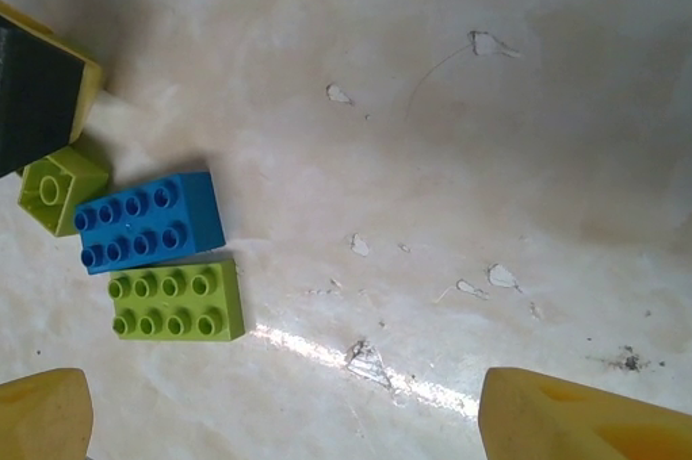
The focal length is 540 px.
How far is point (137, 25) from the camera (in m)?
0.24
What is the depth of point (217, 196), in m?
0.22
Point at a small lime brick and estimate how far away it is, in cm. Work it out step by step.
Pixel: (62, 188)
Edges: (35, 219), (86, 153)
Apparent span = √((86 - 35)² + (219 - 153)²) = 83 px
Physical span ≈ 3.8 cm
Depth = focal length × physical span / apparent span = 540 × 3.8 / 83 = 24.7 cm
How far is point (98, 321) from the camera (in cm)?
26.1
